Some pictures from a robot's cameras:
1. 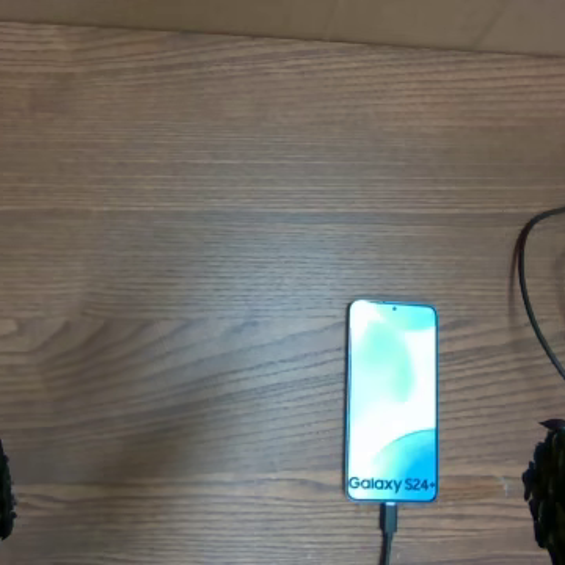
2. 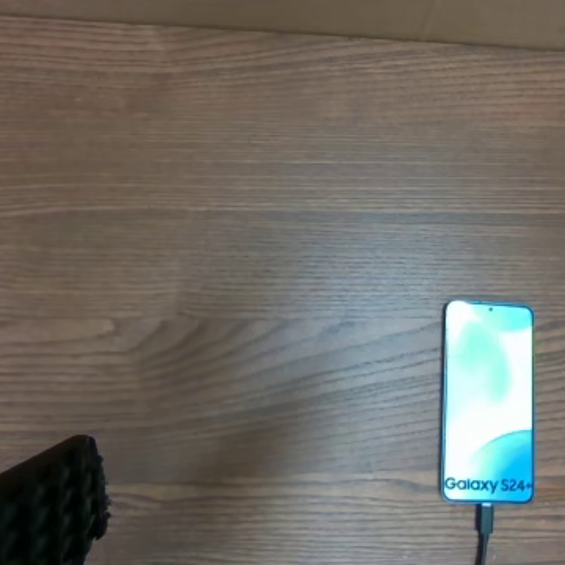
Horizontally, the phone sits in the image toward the right.
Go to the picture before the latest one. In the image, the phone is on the right.
